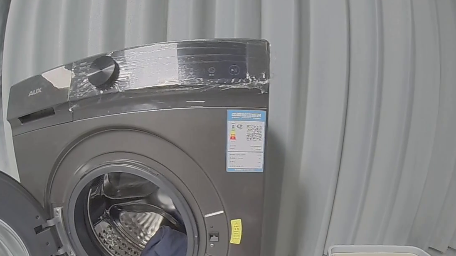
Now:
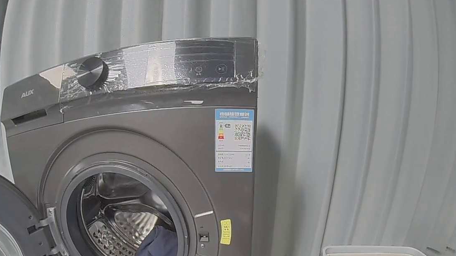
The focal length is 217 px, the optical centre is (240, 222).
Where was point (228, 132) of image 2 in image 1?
[240, 133]
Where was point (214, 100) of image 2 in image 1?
[226, 100]
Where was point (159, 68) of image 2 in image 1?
[171, 68]
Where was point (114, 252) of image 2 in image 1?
[120, 252]
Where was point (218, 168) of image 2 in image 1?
[229, 168]
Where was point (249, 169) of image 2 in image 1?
[259, 169]
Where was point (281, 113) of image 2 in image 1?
[285, 115]
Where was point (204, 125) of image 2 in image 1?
[216, 126]
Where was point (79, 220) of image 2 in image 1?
[86, 219]
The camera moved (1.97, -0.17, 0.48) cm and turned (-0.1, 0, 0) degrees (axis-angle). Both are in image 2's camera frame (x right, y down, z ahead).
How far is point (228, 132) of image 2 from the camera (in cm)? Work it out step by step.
Same point in image 1: (240, 133)
Lens distortion: small
Corrected for the turn = (240, 133) rotated by (0.1, 0, 0) degrees = (240, 133)
Parallax in x = 240 - 228 = 12 px
Pixels from centre = 240 - 240 = 0 px
Depth = (focal length * move right - pixels from centre * move ahead) / parallax = (217 * 1.97 - 0 * 0.48) / 12 = (427.49 - 0) / 12 = 427.49 / 12 = 35.6 cm
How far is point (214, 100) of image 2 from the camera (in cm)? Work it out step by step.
Same point in image 1: (226, 100)
Lens distortion: too large to triangulate
Depth by eye ~ 33.5 cm
